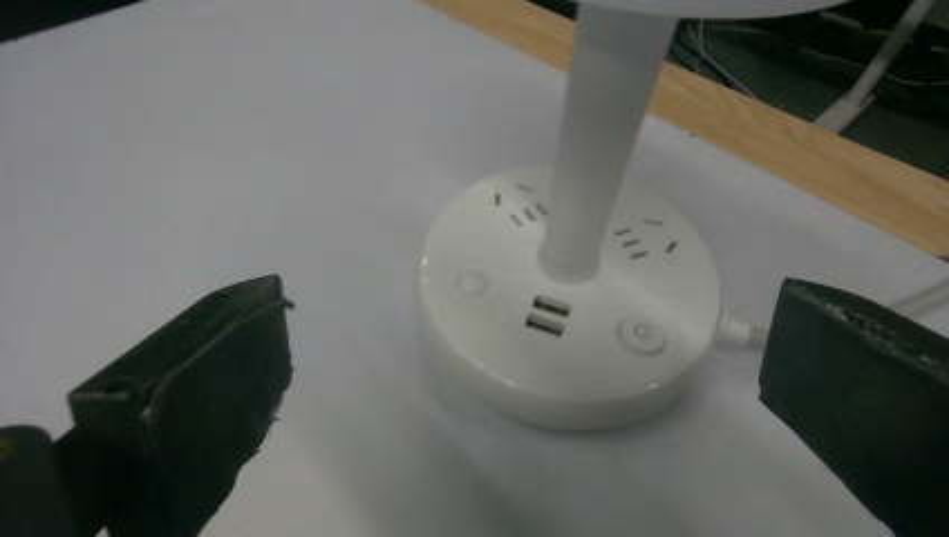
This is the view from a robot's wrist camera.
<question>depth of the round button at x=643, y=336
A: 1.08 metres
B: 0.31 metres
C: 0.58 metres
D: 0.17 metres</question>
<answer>D: 0.17 metres</answer>
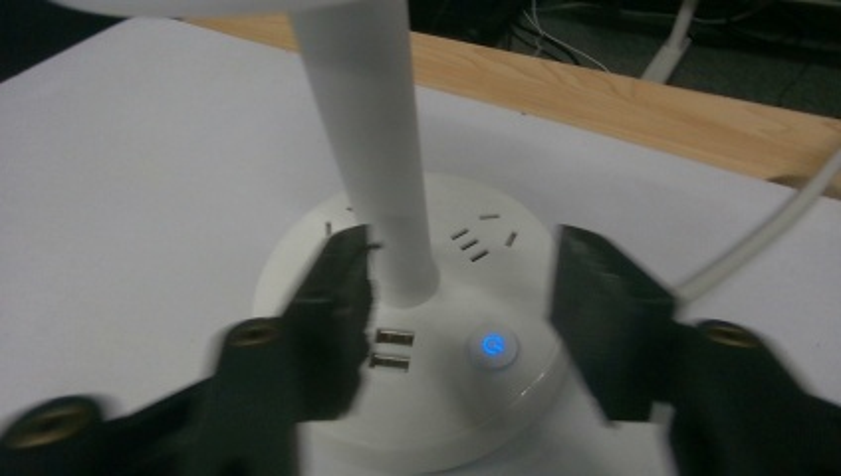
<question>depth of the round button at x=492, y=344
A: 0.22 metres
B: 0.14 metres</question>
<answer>B: 0.14 metres</answer>
